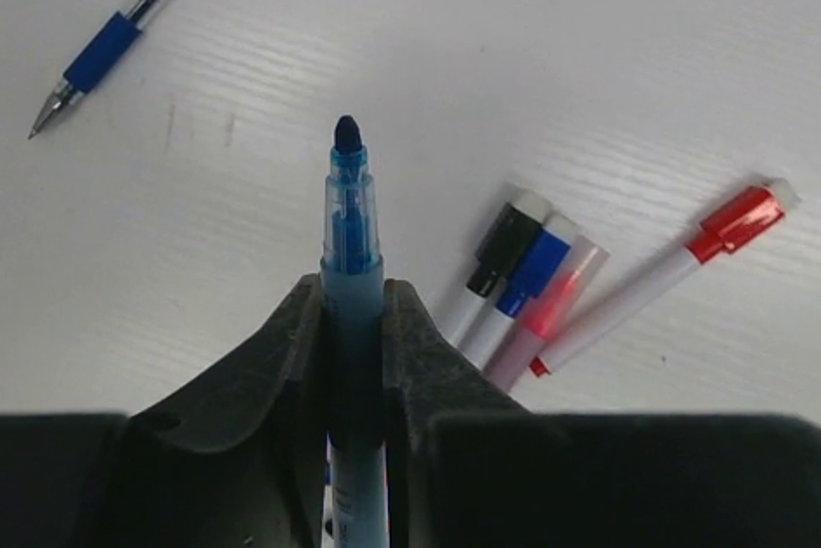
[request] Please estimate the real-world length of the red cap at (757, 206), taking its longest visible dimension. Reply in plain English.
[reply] It's about 4.2 cm long.
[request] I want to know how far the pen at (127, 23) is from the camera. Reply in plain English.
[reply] I'd estimate 22.7 cm.
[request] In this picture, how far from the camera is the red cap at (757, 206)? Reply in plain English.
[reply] Depth: 24.0 cm.
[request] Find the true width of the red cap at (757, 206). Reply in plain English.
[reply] I'd say 1.5 cm.
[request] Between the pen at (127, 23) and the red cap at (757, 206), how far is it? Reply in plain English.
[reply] The distance is about 22.7 cm.
